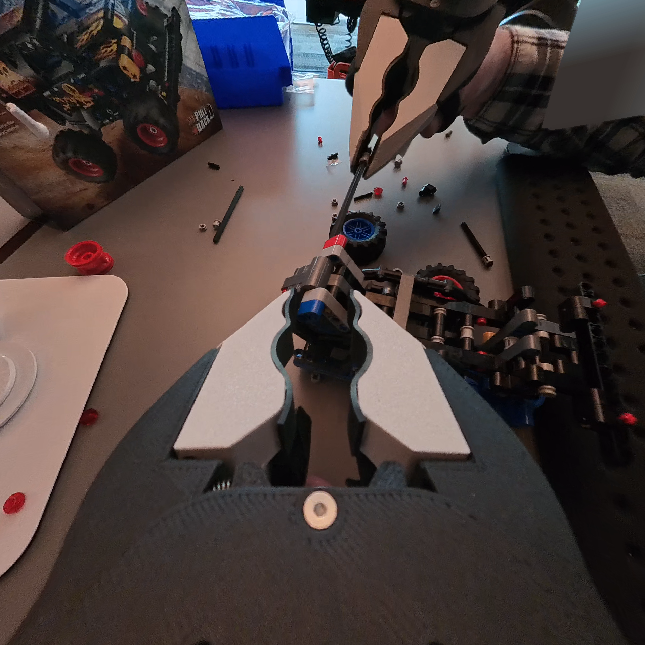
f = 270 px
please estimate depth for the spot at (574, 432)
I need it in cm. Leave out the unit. 17.0
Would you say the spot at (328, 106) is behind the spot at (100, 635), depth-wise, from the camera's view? Yes
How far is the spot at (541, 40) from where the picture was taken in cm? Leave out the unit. 23.3
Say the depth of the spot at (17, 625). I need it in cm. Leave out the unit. 14.3
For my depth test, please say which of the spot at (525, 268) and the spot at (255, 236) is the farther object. spot at (255, 236)
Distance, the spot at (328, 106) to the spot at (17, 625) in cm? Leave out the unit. 61.5
